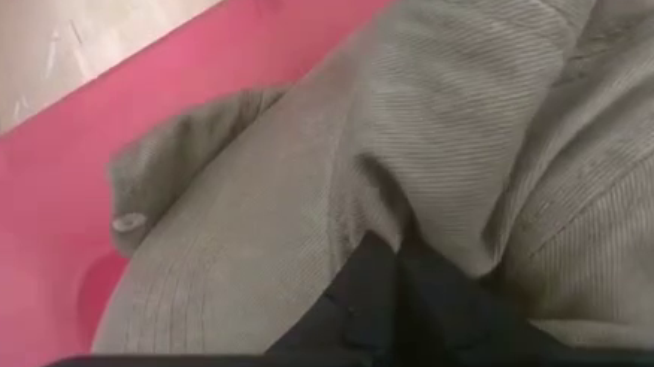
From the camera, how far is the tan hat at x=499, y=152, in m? 0.090
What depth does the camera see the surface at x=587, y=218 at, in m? 0.085
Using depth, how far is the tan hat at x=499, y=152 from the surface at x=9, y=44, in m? 0.211
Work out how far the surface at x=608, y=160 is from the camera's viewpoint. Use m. 0.086
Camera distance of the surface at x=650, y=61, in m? 0.091
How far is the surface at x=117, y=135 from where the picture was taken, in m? 0.182
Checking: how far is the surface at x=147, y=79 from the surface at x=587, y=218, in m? 0.159
